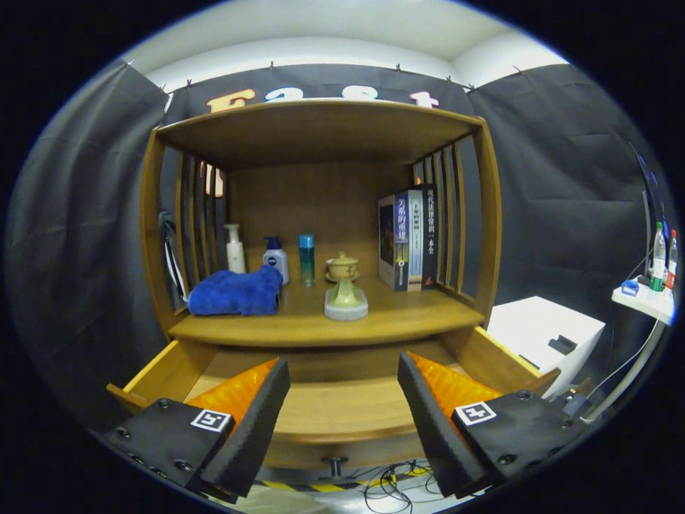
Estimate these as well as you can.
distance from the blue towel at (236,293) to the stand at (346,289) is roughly 19 cm
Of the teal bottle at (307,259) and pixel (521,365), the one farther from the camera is the teal bottle at (307,259).
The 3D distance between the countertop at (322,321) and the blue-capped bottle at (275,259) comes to 27 cm.
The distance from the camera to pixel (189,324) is 33 cm.
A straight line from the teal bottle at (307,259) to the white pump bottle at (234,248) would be 19 cm long.
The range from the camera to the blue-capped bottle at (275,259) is 58 cm.
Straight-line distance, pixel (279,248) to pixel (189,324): 32 cm.
